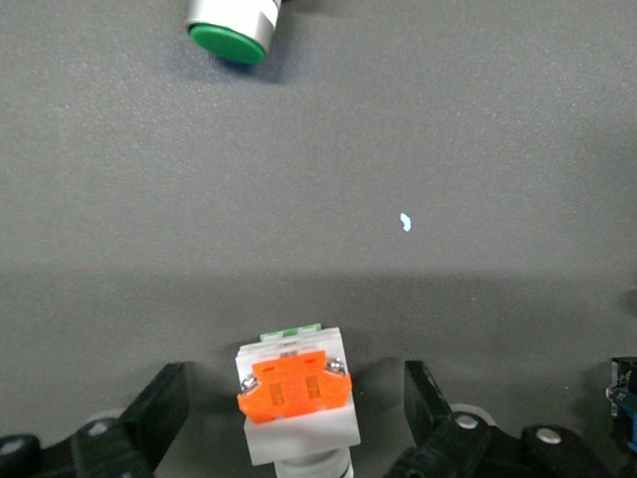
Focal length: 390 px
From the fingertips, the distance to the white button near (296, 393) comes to 4 cm.
